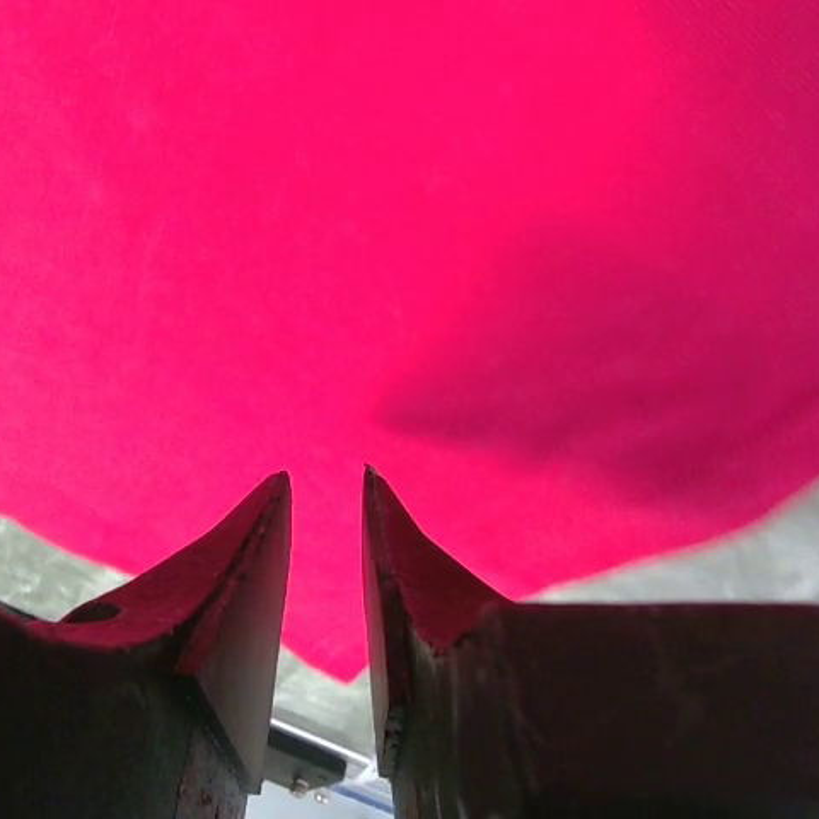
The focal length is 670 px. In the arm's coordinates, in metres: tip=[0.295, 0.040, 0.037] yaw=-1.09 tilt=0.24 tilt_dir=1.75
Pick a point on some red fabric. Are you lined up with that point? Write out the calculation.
Red fabric: pixel (132, 256)
Going straight down, the gripper lands at: (351, 406)
Offset right in the picture ≈ -0.049 m
Offset up in the picture ≈ 0.037 m
Picture right, in the arm's axes = (cos(yaw), sin(yaw)) = (cos(-1.09), sin(-1.09)) = (0.462, -0.887)
Picture up, in the arm's axes = (-sin(yaw), cos(yaw)) = (0.887, 0.462)
Move = offset right × picture right + offset up × picture up = -0.049 × (0.462, -0.887) + 0.037 × (0.887, 0.462) = (0.010, 0.061) m
New position = tip + move = (0.295, 0.040) + (0.010, 0.061) = (0.305, 0.101) m
Distance to move = √(0.010² + 0.061²) = 0.062 m
Lined up (within 0.02 m)? 0.062 ≥ 0.02, so no
